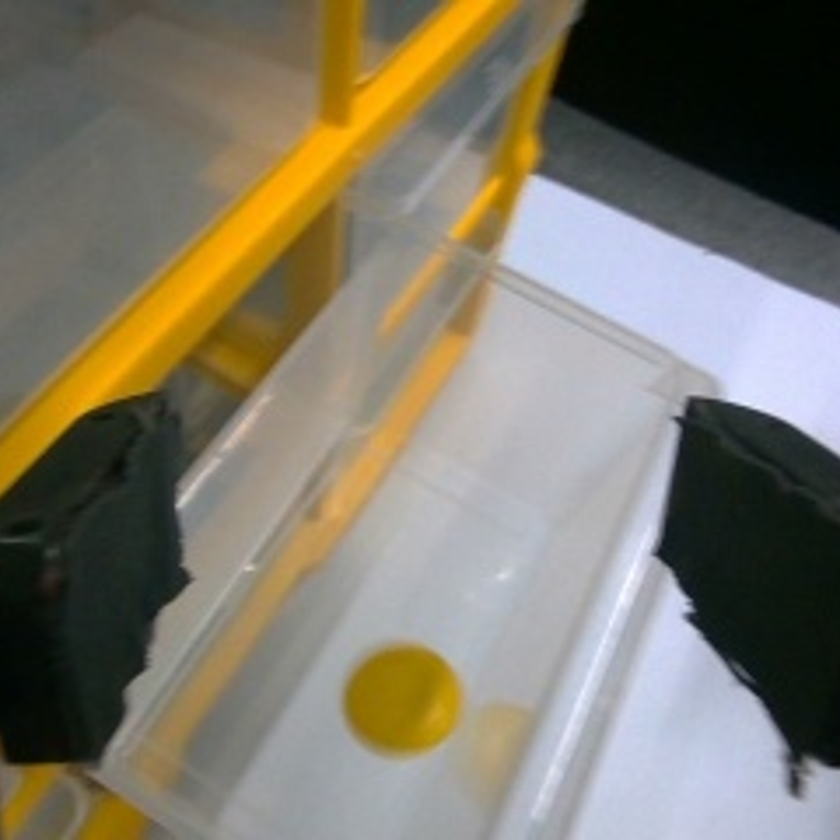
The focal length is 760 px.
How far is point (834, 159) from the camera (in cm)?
126.2
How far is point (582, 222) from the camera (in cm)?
45.6
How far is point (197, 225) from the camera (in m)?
0.13
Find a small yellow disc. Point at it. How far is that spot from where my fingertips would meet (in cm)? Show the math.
Where the fingertips would meet: at (418, 471), depth ≈ 11.4 cm
Small yellow disc: at (404, 698), depth ≈ 17.7 cm
Forward = object depth - fingertip depth = 17.7 - 11.4 = 6.3 cm
Right of the fingertips ≈ 0.2 cm
Down from the fingertips ≈ 5.7 cm
Distance = √(forward² + right² + down²) = √(6.3² + 0.2² + 5.7²) = 8.5 cm
